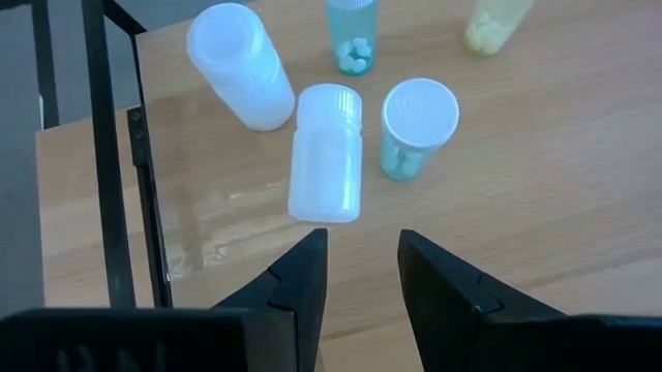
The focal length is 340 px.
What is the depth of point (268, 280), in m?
0.071
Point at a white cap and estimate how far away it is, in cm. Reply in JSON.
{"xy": [233, 55], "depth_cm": 12.9}
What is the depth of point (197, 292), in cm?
17.1
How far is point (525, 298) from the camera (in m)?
0.063
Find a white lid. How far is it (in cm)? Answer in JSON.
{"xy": [419, 109], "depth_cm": 11.7}
